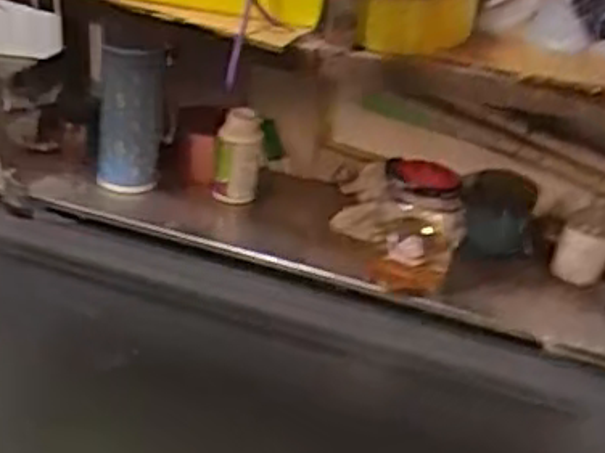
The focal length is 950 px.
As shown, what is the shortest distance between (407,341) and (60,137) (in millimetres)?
504

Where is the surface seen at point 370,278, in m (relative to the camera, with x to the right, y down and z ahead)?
(0.070, 0.057, 1.012)

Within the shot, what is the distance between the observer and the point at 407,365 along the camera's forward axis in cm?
92.6

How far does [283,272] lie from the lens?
3.367ft

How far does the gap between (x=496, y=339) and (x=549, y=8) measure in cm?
32.5

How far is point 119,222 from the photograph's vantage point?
41.77 inches

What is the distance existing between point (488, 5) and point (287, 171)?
1.240 feet

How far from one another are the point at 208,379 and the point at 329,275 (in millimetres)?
210

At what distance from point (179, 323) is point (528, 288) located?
0.40m

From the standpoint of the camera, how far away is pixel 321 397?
0.87m

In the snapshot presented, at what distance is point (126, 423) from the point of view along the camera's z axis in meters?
0.83

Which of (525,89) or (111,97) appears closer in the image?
(525,89)

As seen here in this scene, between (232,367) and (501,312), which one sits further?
(501,312)

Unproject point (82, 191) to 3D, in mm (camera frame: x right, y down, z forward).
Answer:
(-266, -41, 1125)

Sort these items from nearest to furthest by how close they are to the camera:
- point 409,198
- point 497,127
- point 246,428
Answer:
point 246,428 < point 409,198 < point 497,127

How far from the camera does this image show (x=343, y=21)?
86.9 centimetres

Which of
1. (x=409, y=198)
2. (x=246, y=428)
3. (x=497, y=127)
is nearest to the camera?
(x=246, y=428)

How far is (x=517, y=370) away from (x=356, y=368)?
0.528 feet

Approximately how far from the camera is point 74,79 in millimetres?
1139

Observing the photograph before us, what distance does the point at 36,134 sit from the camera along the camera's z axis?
1.16 metres

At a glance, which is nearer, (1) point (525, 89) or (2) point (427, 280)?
(1) point (525, 89)

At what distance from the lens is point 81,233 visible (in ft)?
3.41

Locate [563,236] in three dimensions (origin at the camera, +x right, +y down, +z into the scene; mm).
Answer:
(286, 14, 1092)
